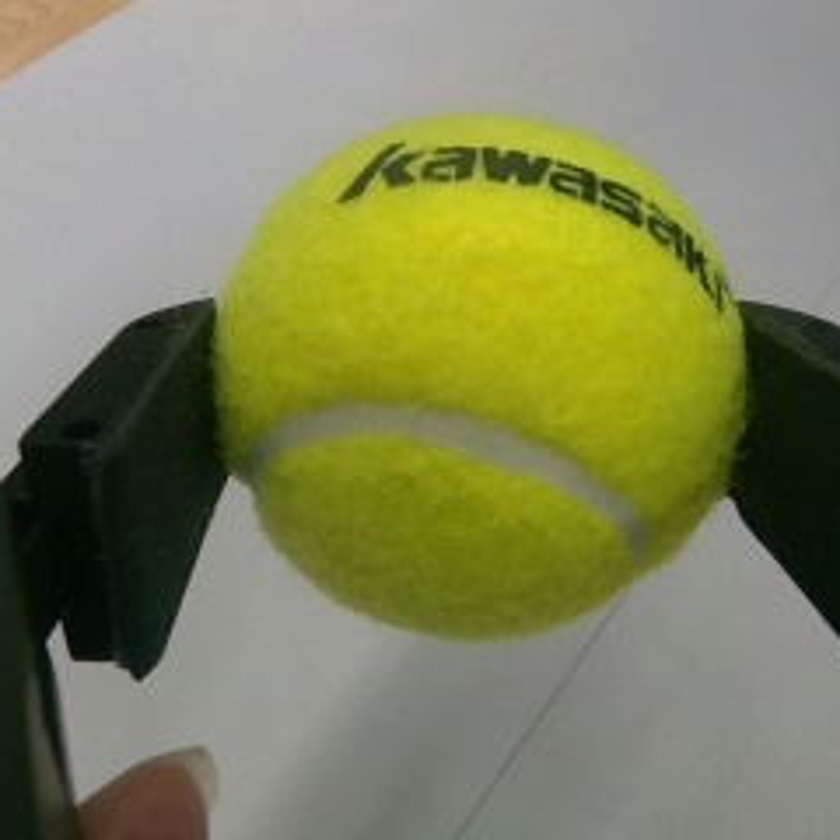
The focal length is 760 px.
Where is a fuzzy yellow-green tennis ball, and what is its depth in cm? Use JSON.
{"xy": [477, 372], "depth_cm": 8.2}
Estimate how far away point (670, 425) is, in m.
0.088
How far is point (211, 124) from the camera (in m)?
0.290
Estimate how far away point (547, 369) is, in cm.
8.2
